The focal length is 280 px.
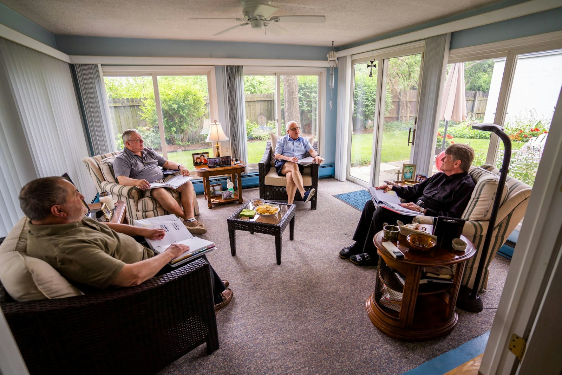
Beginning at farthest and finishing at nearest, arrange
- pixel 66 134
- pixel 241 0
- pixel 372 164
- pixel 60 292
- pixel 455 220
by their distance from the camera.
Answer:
pixel 372 164
pixel 66 134
pixel 241 0
pixel 455 220
pixel 60 292

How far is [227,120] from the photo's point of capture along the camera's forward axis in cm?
436

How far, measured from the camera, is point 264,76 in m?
4.60

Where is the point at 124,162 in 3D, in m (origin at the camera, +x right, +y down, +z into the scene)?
(-1.74, -0.28, 3.11)

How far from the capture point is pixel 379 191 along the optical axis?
2.70 m

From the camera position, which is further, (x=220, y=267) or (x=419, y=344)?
(x=220, y=267)

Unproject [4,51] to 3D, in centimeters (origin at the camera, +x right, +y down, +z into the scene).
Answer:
(-219, -108, 222)

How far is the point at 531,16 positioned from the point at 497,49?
0.33 meters

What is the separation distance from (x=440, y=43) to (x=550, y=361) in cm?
306

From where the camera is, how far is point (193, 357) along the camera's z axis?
1.64 metres

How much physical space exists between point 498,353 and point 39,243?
2001mm

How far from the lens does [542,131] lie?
247 cm

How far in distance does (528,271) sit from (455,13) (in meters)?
2.86

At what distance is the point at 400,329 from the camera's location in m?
1.73

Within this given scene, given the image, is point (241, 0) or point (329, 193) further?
point (329, 193)

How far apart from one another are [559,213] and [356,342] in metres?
1.26

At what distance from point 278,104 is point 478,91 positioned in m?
2.81

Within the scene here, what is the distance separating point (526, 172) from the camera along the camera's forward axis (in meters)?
2.62

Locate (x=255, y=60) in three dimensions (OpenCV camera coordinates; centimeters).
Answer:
(-39, -193, 426)

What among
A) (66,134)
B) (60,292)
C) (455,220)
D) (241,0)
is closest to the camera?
(60,292)

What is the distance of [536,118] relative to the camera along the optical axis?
249 centimetres

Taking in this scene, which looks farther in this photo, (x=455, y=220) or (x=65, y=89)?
(x=65, y=89)

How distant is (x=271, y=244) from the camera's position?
2.94m
